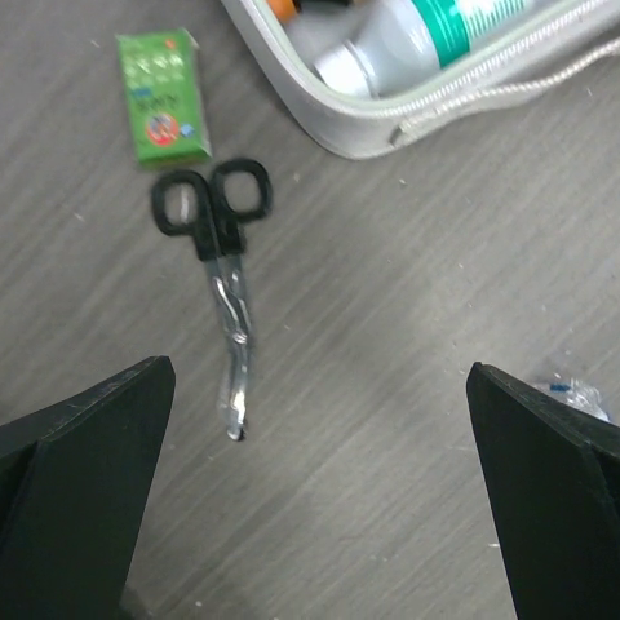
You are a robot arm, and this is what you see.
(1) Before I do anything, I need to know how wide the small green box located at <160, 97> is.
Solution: 35 millimetres
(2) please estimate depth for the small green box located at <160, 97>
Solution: 238 millimetres
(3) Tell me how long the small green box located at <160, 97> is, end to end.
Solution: 61 millimetres
